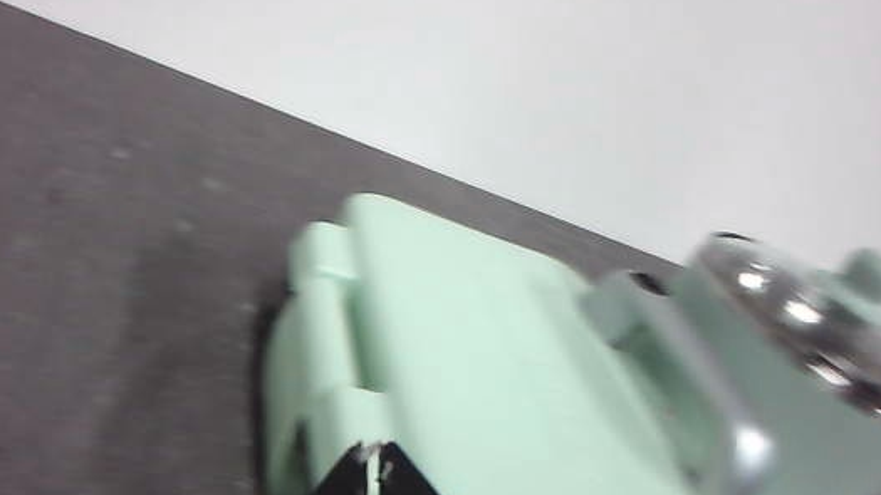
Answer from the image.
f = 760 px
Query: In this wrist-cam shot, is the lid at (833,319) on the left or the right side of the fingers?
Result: right
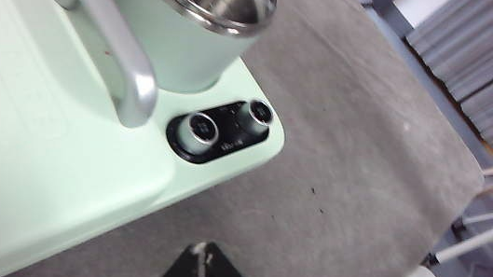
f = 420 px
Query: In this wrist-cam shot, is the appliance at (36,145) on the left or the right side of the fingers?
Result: left
